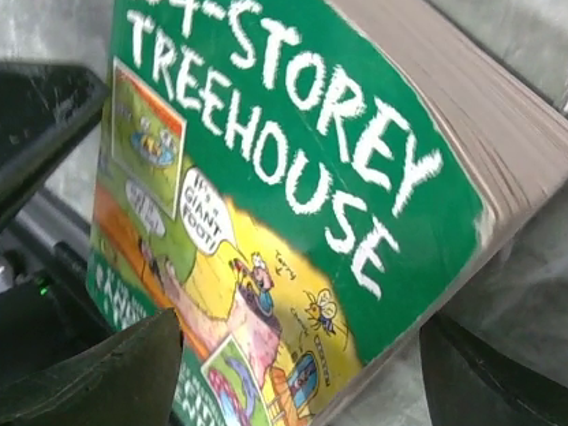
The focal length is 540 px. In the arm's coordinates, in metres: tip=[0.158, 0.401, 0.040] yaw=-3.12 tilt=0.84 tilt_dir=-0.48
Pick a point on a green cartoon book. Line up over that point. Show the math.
Green cartoon book: pixel (321, 159)
Spot straight below the gripper: (298, 324)
Error right in the picture ≈ 0.011 m
Error up in the picture ≈ 0.051 m
Picture right, in the arm's axes = (cos(yaw), sin(yaw)) = (cos(-3.12), sin(-3.12)) = (-1.000, -0.022)
Picture up, in the arm's axes = (-sin(yaw), cos(yaw)) = (0.022, -1.000)
Move = error right × picture right + error up × picture up = 0.011 × (-1.000, -0.022) + 0.051 × (0.022, -1.000) = (-0.010, -0.051) m
New position = tip + move = (0.158, 0.401) + (-0.010, -0.051) = (0.148, 0.350) m
Distance to move = √((-0.010)² + (-0.051)²) = 0.052 m
Lined up before the move (within 0.02 m)? 0.052 ≥ 0.02, so no
